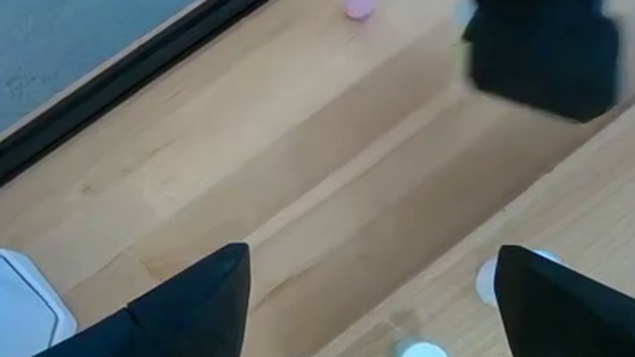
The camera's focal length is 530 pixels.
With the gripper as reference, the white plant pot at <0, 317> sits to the left.
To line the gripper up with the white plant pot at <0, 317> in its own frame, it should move 193 mm left and 115 mm down.
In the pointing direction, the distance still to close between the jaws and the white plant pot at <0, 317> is 153 mm.
